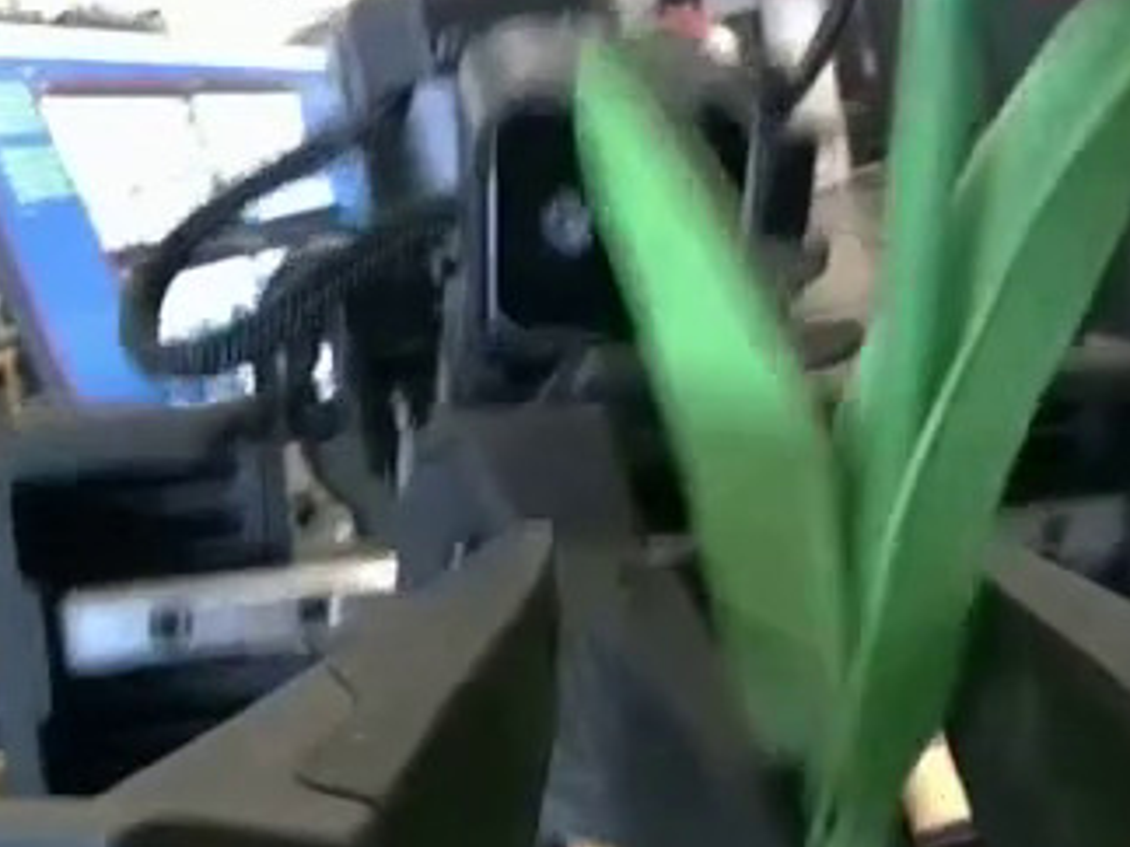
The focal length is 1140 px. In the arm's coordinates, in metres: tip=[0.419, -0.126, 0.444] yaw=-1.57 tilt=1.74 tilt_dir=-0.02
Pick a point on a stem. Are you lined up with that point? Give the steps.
Stem: pixel (865, 747)
Going straight down, the gripper lands at: (766, 657)
Gap right in the picture ≈ 0.007 m
Gap up in the picture ≈ -0.009 m
Picture right, in the arm's axes = (cos(yaw), sin(yaw)) = (cos(-1.57), sin(-1.57)) = (0.001, -1.000)
Picture up, in the arm's axes = (-sin(yaw), cos(yaw)) = (1.000, 0.001)
Move = gap right × picture right + gap up × picture up = 0.007 × (0.001, -1.000) + (-0.009) × (1.000, 0.001) = (-0.009, -0.007) m
New position = tip + move = (0.419, -0.126) + (-0.009, -0.007) = (0.410, -0.133) m
Distance to move = √((-0.009)² + (-0.007)²) = 0.011 m
Lined up (within 0.02 m)? 0.011 < 0.02, so yes
